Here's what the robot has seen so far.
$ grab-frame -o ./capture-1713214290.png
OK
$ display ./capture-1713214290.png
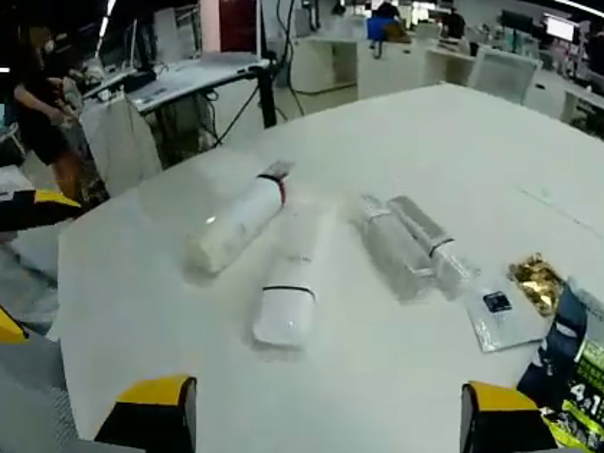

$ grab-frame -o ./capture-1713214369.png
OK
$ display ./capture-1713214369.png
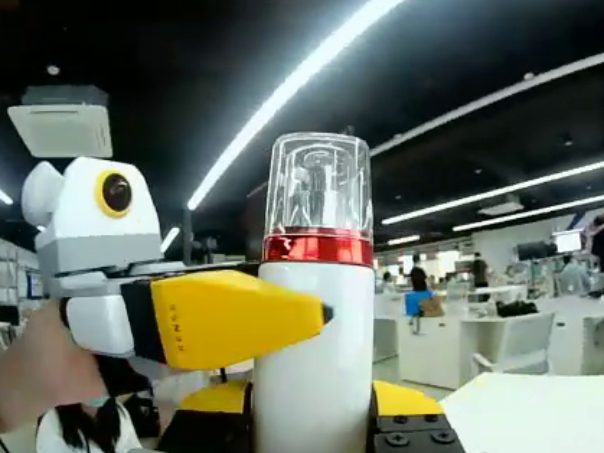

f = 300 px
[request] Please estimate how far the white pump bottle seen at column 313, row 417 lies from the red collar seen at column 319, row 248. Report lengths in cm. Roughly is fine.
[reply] About 5 centimeters, straight-line.
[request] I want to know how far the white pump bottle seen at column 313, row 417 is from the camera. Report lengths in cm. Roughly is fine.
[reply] It's roughly 7 centimeters from the lens.
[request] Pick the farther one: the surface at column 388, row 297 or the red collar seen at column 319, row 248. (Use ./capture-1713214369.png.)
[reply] Farther: the surface at column 388, row 297
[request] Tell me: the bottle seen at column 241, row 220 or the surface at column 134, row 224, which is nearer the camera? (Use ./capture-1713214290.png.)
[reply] The bottle seen at column 241, row 220 is nearer the lens.
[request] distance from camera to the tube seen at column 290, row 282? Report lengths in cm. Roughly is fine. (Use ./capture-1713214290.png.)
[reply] Somewhere near 23 centimeters.
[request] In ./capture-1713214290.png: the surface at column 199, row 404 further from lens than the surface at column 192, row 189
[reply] Nope.
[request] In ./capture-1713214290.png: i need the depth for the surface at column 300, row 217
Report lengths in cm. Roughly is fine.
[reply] Maybe 32 centimeters.
